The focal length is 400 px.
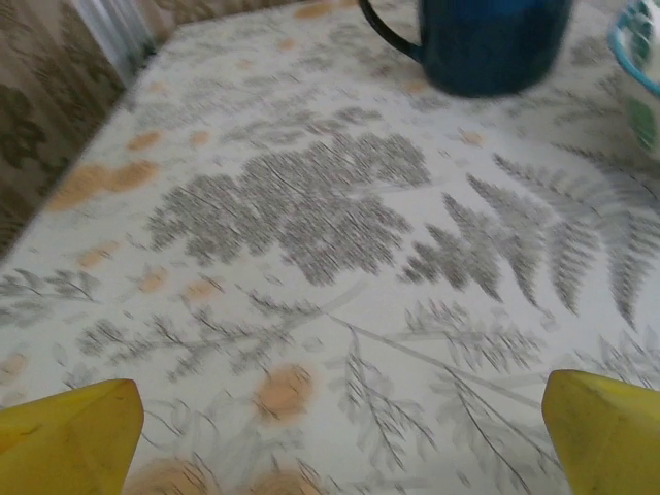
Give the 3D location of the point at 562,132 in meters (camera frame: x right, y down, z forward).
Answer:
(0.119, -0.060, 0.206)

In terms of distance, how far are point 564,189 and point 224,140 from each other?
0.660 ft

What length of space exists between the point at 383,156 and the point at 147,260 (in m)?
0.137

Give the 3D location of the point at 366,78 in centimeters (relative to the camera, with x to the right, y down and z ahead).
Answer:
(2.3, -11.8, 28.0)

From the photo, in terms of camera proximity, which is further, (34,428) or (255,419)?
(255,419)

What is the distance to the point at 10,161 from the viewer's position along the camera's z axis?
0.321 metres

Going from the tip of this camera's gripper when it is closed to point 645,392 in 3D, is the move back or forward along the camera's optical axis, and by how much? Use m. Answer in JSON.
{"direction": "back", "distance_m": 0.017}

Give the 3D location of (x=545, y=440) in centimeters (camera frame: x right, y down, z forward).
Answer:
(6.5, 5.9, 12.1)

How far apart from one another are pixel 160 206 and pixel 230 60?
0.590 feet

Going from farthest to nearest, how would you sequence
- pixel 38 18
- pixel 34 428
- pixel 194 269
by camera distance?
pixel 38 18 → pixel 194 269 → pixel 34 428

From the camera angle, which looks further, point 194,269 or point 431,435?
point 194,269

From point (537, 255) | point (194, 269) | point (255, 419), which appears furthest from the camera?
point (194, 269)

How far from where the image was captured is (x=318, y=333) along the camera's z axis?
0.160 metres

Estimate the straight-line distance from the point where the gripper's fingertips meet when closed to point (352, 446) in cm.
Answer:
4.9

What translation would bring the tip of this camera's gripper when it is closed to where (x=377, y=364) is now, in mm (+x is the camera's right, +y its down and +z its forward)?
(15, 8, 54)

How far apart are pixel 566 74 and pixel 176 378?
26.7cm

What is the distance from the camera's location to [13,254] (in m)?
0.232

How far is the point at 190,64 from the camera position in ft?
1.170

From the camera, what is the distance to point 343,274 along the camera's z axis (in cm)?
17.6

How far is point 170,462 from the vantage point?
0.456 ft

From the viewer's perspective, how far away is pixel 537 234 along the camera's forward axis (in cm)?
17.0

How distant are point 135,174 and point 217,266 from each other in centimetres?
11.3

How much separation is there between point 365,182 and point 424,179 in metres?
0.030

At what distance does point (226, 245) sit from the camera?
0.202m

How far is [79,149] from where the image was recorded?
0.388m

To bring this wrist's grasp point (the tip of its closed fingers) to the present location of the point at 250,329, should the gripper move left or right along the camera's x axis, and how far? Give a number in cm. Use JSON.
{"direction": "left", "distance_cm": 3.7}

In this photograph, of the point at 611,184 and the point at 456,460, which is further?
the point at 611,184
